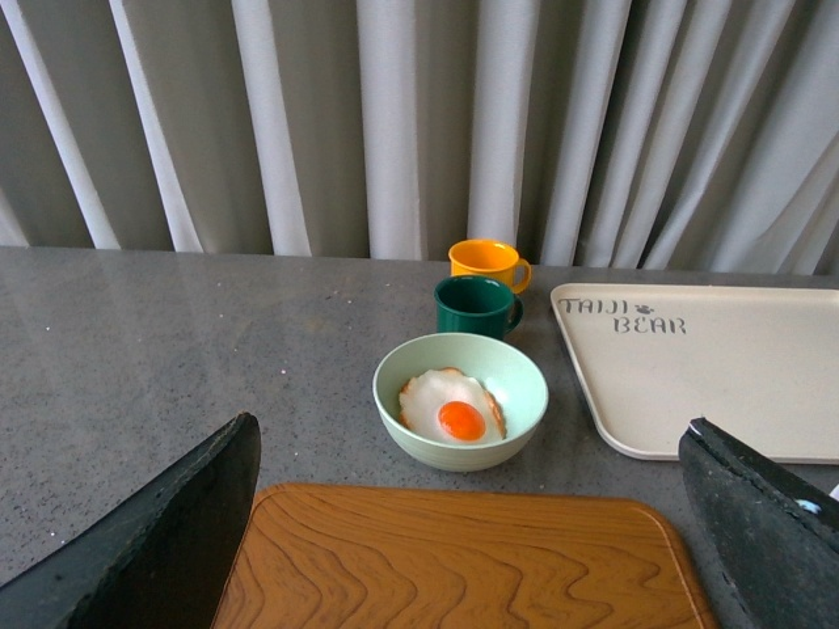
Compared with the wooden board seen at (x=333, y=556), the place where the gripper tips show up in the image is higher.
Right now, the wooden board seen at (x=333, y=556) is 10.1 inches from the gripper tips.
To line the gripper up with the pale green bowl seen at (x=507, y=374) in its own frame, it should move 2.6 inches right and 7.3 inches down.
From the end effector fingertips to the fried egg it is 12.4 inches.
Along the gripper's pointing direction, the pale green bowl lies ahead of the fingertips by 10.9 inches.
